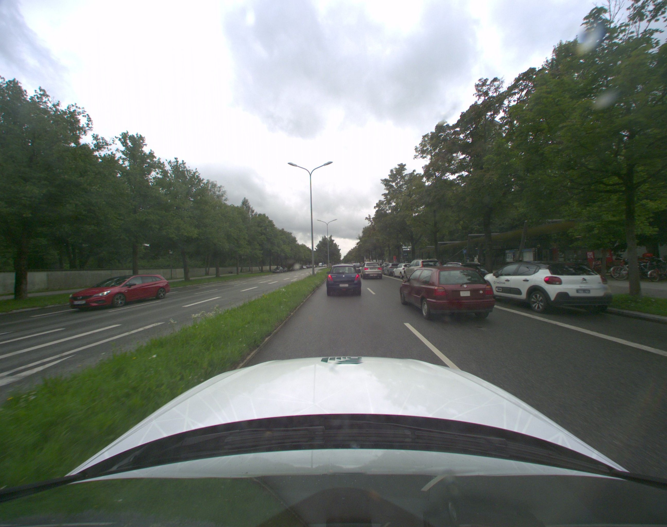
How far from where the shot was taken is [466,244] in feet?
116

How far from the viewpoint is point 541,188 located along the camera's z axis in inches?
310

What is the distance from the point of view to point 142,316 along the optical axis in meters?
8.46

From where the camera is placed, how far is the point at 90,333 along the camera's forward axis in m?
6.42

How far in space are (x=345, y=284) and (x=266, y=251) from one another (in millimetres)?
62598

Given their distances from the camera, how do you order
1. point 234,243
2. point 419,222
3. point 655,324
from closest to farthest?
point 655,324 → point 419,222 → point 234,243

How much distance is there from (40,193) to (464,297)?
1829 cm

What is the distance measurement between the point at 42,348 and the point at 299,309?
5942 millimetres

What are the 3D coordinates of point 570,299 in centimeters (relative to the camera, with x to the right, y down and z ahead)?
(612, 97, 658)

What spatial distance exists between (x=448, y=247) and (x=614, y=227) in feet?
93.8

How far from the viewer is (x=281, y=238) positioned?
231 feet

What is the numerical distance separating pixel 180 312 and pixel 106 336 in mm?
3006

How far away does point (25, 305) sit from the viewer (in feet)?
42.8

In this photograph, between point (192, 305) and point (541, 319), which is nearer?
point (541, 319)

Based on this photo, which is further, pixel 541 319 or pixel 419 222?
pixel 419 222

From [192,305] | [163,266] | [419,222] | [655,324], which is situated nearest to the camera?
[655,324]

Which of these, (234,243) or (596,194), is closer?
(596,194)

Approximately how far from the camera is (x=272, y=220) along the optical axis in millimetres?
62850

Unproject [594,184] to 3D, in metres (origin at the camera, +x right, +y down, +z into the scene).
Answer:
(7.96, -2.36, 7.75)

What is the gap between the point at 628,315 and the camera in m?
6.59

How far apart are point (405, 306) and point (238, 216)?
115 feet

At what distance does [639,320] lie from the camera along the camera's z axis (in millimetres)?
6139

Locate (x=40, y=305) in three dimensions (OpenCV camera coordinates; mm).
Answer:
(-15663, 2283, 13149)
